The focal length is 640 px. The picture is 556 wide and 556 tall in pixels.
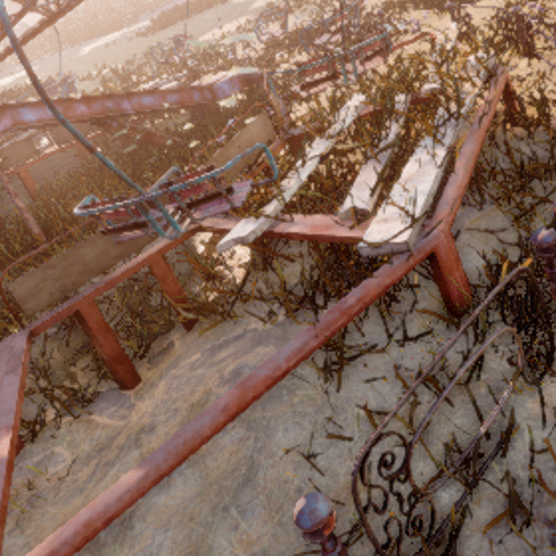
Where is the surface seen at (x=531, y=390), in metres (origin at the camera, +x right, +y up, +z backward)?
(1.46, -0.62, -3.67)

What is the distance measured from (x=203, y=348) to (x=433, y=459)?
248 centimetres

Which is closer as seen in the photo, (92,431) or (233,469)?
(233,469)

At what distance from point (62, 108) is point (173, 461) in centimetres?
650

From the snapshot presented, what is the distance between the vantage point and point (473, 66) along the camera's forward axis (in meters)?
6.44

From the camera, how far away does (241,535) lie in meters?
4.25

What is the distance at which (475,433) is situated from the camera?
3.88 meters

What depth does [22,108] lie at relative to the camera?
27.4ft

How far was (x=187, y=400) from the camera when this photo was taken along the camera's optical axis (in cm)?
530

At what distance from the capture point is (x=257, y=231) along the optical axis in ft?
17.7

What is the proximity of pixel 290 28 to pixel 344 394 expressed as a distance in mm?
14233

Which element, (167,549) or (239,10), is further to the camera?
(239,10)

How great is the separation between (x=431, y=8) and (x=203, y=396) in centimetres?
1104

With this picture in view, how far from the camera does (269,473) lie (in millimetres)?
4443

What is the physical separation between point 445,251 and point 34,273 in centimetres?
336

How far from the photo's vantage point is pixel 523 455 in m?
3.59

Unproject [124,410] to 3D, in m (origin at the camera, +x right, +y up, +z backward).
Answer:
(-1.26, -1.05, -6.12)

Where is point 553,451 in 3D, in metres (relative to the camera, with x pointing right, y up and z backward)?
(1.37, -0.84, -3.22)

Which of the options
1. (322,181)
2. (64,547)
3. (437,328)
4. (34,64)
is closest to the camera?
(64,547)

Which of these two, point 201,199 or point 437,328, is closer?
point 201,199

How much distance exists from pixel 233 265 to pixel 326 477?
2.95 m

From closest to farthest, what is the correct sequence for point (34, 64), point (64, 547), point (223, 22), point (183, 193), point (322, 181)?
point (64, 547)
point (183, 193)
point (322, 181)
point (223, 22)
point (34, 64)

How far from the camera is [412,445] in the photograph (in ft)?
10.6
